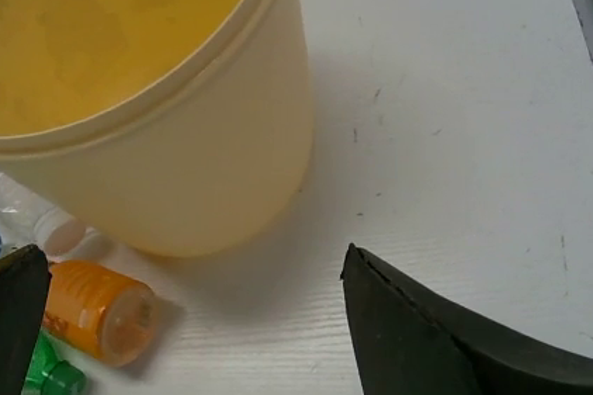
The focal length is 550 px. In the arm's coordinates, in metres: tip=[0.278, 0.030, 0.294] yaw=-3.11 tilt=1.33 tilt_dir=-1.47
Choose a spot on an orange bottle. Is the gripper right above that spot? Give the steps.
Orange bottle: pixel (100, 309)
Where the gripper would land: (312, 378)
Gap right in the image ≈ -0.138 m
Gap up in the image ≈ 0.041 m
Image right, in the arm's axes = (cos(yaw), sin(yaw)) = (cos(-3.11), sin(-3.11)) = (-1.000, -0.032)
Image up, in the arm's axes = (-sin(yaw), cos(yaw)) = (0.032, -1.000)
Move = gap right × image right + gap up × image up = -0.138 × (-1.000, -0.032) + 0.041 × (0.032, -1.000) = (0.139, -0.037) m
New position = tip + move = (0.278, 0.030) + (0.139, -0.037) = (0.417, -0.007) m
Distance to move = √(0.139² + (-0.037)²) = 0.144 m
Lined up (within 0.02 m)? 0.144 ≥ 0.02, so no
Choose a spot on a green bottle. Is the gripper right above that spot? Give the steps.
Green bottle: pixel (54, 378)
Where the gripper would land: (312, 378)
Gap right in the image ≈ -0.190 m
Gap up in the image ≈ 0.000 m
Image right, in the arm's axes = (cos(yaw), sin(yaw)) = (cos(-3.11), sin(-3.11)) = (-1.000, -0.032)
Image up, in the arm's axes = (-sin(yaw), cos(yaw)) = (0.032, -1.000)
Move = gap right × image right + gap up × image up = -0.190 × (-1.000, -0.032) + 0.000 × (0.032, -1.000) = (0.190, 0.006) m
New position = tip + move = (0.278, 0.030) + (0.190, 0.006) = (0.468, 0.036) m
Distance to move = √(0.190² + 0.006²) = 0.190 m
Lined up (within 0.02 m)? 0.190 ≥ 0.02, so no
